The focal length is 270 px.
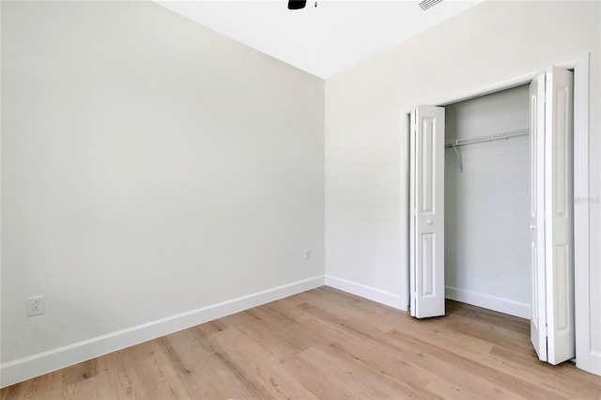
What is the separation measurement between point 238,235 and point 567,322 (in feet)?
9.33

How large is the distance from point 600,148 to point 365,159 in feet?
6.46

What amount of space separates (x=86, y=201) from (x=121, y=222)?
284mm

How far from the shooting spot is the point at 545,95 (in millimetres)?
1924

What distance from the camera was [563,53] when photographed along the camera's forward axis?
78.6 inches

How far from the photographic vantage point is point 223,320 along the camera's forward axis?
2.70 meters

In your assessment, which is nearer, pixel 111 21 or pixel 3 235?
pixel 3 235

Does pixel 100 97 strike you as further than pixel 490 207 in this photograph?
No

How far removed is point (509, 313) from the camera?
273cm

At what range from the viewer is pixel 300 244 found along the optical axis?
353 cm

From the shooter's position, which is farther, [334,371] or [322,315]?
[322,315]

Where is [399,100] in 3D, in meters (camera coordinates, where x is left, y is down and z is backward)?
(-1.11, -1.12, -3.00)

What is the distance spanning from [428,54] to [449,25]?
0.28 m

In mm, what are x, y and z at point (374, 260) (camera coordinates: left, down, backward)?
(-897, 737, -3248)

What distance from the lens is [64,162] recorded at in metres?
1.98

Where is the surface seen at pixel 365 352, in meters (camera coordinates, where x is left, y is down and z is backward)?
(-0.52, 1.21, -2.11)

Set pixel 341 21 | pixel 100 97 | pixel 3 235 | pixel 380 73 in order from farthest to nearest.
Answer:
pixel 380 73 > pixel 341 21 > pixel 100 97 > pixel 3 235

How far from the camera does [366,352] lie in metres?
2.11

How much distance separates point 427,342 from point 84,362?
271 centimetres

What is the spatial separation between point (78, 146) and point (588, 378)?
13.0ft

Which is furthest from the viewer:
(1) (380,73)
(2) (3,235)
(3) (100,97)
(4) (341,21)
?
(1) (380,73)

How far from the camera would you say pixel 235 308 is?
2871 mm

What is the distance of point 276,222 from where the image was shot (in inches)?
129
